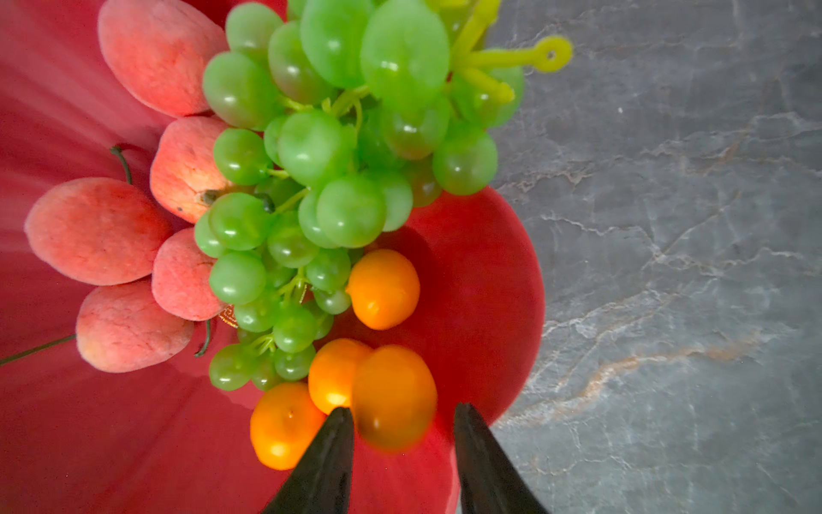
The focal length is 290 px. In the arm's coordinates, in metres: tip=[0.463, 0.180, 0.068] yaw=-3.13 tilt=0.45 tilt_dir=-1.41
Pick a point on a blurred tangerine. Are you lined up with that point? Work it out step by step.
Blurred tangerine: at (394, 396)
Where the gripper would land: (405, 420)
Error right in the image ≈ -0.004 m
Error up in the image ≈ 0.007 m
Image right, in the arm's axes = (cos(yaw), sin(yaw)) = (cos(-3.13), sin(-3.13)) = (-1.000, -0.012)
Image up, in the arm's axes = (-sin(yaw), cos(yaw)) = (0.012, -1.000)
Move = error right · image right + error up · image up = -0.004 · (-1.000, -0.012) + 0.007 · (0.012, -1.000) = (0.004, -0.007) m
Target = tip + move = (0.463, 0.180) + (0.004, -0.007) = (0.467, 0.173) m
Length of the move = √(0.004² + (-0.007)²) = 0.008 m
Lined up (within 0.02 m)? 0.008 < 0.02, so yes
